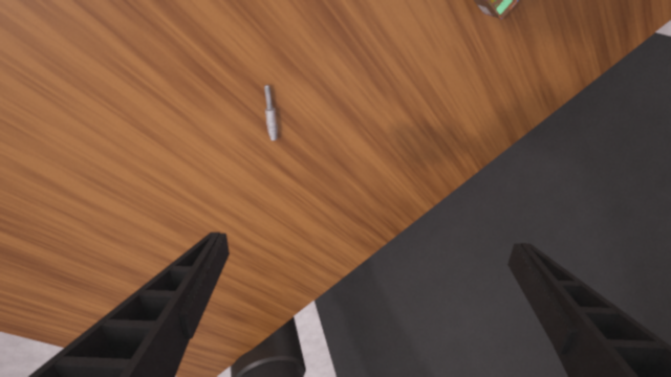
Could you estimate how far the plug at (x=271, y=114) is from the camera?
The camera is 26.7 cm from the plug at (x=271, y=114).
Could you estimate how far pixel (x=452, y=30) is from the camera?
The camera is 27.7 cm from pixel (x=452, y=30).
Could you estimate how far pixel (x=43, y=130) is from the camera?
The camera is 23.7 cm from pixel (x=43, y=130).
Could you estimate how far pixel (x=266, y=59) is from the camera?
The camera is 25.1 cm from pixel (x=266, y=59).
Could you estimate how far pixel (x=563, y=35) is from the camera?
The camera is 30.7 cm from pixel (x=563, y=35).
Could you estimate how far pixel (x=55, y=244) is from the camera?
The camera is 28.5 cm from pixel (x=55, y=244).
